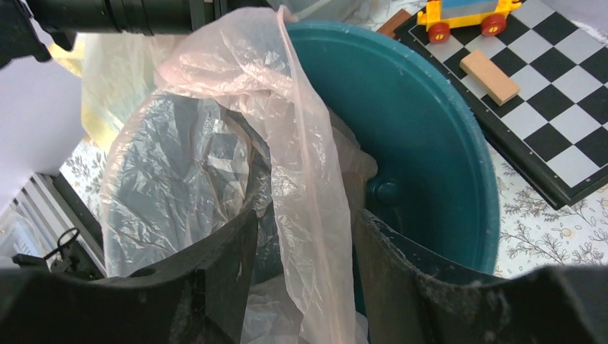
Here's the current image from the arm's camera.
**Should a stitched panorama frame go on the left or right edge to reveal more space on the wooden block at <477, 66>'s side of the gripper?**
right

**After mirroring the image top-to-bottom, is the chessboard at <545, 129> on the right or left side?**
right

